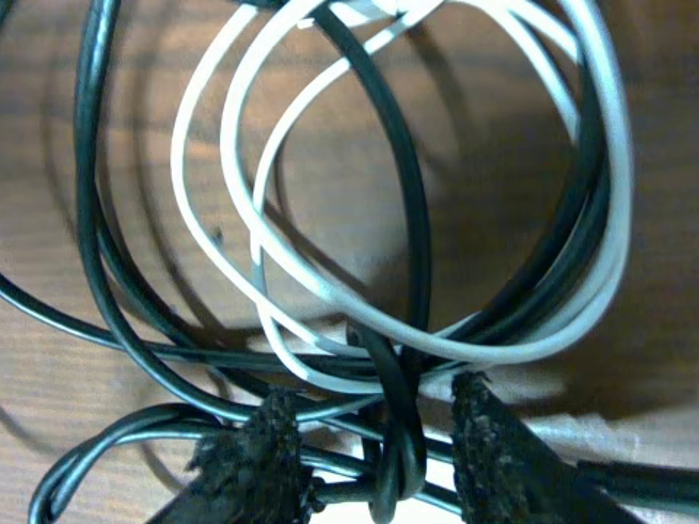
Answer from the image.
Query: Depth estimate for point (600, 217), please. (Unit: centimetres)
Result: 9.6 centimetres
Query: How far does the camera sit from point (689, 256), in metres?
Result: 0.099 metres
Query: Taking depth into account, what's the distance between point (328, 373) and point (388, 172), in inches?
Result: 2.1 inches
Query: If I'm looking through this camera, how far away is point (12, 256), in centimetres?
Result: 16.3 centimetres
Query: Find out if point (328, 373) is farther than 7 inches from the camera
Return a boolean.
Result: False
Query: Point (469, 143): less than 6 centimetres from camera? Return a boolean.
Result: False
